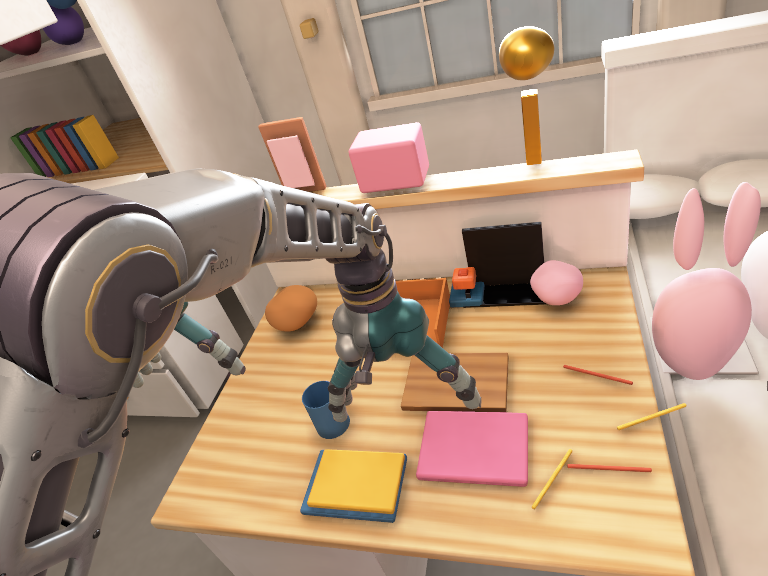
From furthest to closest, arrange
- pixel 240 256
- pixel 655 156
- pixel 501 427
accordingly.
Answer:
pixel 655 156 → pixel 501 427 → pixel 240 256

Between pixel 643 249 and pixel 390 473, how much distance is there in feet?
4.532

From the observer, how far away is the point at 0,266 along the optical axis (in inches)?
10.06

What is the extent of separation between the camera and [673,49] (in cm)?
182.6

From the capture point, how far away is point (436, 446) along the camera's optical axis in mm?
1199

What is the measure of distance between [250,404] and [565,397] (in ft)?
2.765

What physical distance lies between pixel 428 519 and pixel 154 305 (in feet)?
3.131

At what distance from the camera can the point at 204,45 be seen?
8.196 feet

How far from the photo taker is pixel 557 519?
1030 mm

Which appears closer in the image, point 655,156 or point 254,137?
point 655,156

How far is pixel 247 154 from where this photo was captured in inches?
110.46

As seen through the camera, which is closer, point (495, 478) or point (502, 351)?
point (495, 478)

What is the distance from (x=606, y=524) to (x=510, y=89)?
2276mm

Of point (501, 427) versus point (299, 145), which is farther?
point (299, 145)

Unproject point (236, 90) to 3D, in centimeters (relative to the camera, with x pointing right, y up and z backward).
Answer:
(-77.1, 103.2, -273.8)

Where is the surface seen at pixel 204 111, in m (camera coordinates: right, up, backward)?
(-0.847, 0.832, -2.471)

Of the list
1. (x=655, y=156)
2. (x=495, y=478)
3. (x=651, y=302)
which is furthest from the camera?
(x=655, y=156)

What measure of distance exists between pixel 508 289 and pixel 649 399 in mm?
511

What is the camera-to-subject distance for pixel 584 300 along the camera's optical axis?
1.475m

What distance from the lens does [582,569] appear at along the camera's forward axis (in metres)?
0.957

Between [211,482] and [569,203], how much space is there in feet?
3.901

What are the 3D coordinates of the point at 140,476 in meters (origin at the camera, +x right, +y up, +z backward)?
(-1.075, -0.832, -2.313)

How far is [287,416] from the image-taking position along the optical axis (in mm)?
1408
